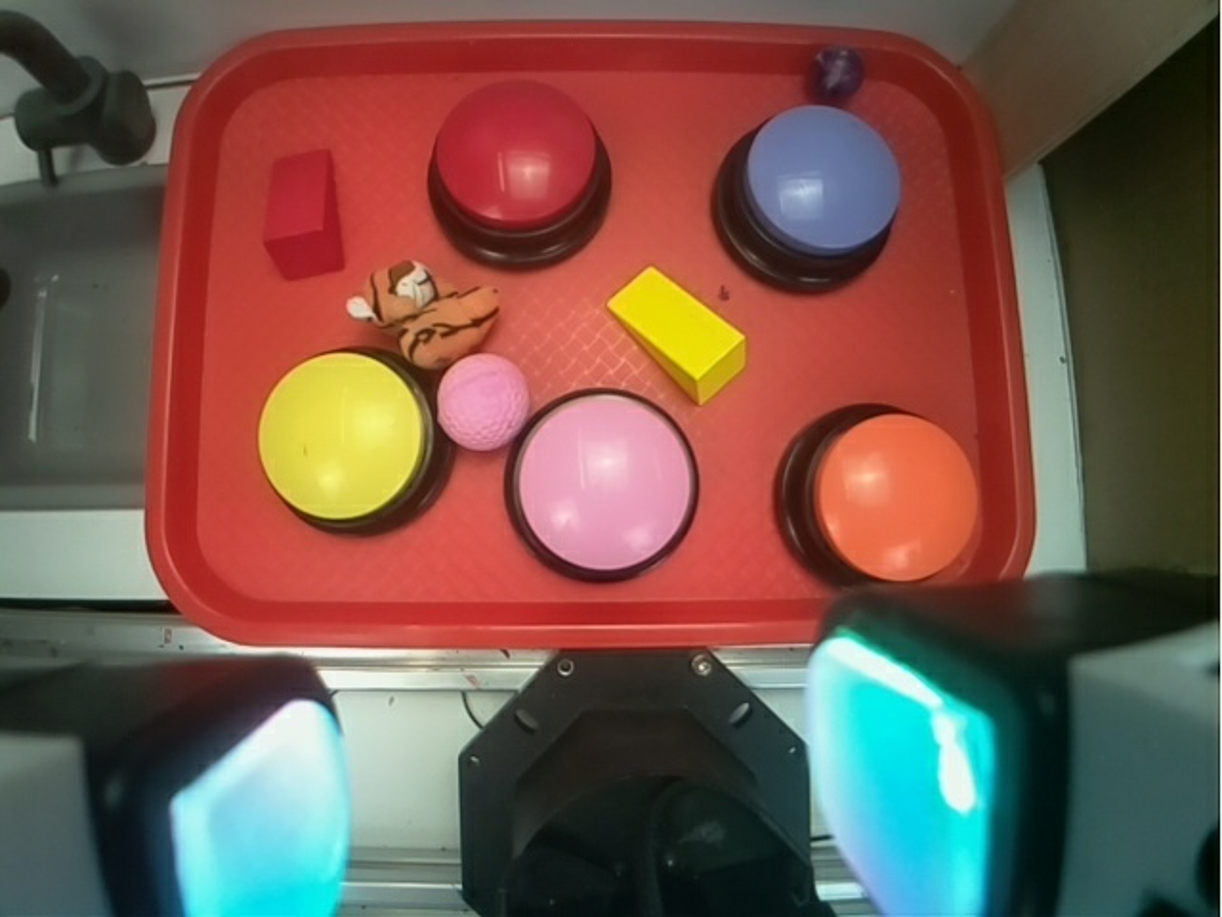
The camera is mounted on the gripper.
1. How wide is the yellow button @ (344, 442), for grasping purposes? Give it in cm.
7.3 centimetres
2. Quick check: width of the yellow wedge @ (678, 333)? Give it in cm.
3.2 centimetres
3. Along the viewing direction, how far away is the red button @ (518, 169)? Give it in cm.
27.0 centimetres
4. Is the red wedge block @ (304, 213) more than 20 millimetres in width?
yes
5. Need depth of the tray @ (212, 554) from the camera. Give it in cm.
28.3 centimetres
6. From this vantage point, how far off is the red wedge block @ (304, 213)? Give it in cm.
28.1 centimetres
